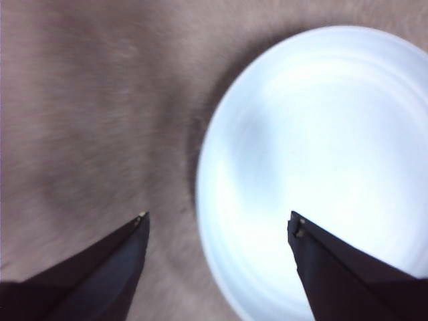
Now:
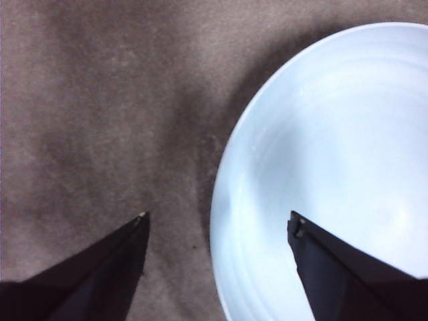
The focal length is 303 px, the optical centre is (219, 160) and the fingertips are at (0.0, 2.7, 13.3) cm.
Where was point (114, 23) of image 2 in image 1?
[118, 21]
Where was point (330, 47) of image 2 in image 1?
[294, 47]
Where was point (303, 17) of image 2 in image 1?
[276, 21]
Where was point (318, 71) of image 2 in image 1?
[286, 65]
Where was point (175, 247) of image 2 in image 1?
[166, 211]
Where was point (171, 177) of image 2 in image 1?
[163, 151]
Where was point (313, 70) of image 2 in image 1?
[281, 64]
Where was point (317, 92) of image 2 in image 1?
[284, 83]
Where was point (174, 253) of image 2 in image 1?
[165, 216]
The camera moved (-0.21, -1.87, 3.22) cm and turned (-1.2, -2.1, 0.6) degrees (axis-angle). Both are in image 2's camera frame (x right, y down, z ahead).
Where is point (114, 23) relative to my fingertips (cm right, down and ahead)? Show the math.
Same point in image 1: (118, 21)
Lens distortion: small
Without the rotation = (118, 21) rotated by (1.2, 2.1, -0.6) degrees = (128, 16)
Disparity in x = 128 - 114 = 14 px
Pixels from centre = 128 - 219 = -91 px
Depth = (focal length × move right - pixels from centre × move ahead) / disparity = (303 × (-0.21) - (-91) × 3.22) / 14 = (-63.63 - (-293.02)) / 14 = 229.39 / 14 = 16.4 cm
Right of the camera = (x - centre x) × depth / focal length = (114 - 219) × 16.4 / 303 = -5.7 cm
Down from the camera = (y - centre y) × depth / focal length = (23 - 160) × 16.4 / 303 = -7.4 cm
From the fingertips = (right, down, depth) - fingertips = (-5.7, -7.4, 16.4) - (0.0, 2.7, 13.3) = (-5.7, -10.1, 3.1) cm
Is that point where the fingertips would close? no
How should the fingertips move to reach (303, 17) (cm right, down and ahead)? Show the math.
Same point in image 1: (276, 21)
Lens distortion: small
Without the rotation = (276, 21) rotated by (1.2, 2.1, -0.6) degrees = (287, 11)
Disparity in x = 287 - 303 = -16 px
Pixels from centre = 287 - 219 = 68 px
Depth = (focal length × move right - pixels from centre × move ahead) / disparity = (303 × (-0.21) - 68 × 3.22) / (-16) = (-63.63 - 218.96) / (-16) = -282.59 / (-16) = 17.7 cm
Right of the camera = (x - centre x) × depth / focal length = (303 - 219) × 17.7 / 303 = 4.9 cm
Down from the camera = (y - centre y) × depth / focal length = (17 - 160) × 17.7 / 303 = -8.4 cm
From the fingertips = (right, down, depth) - fingertips = (4.9, -8.4, 17.7) - (0.0, 2.7, 13.3) = (4.9, -11.1, 4.4) cm
Is that point where the fingertips would close? no
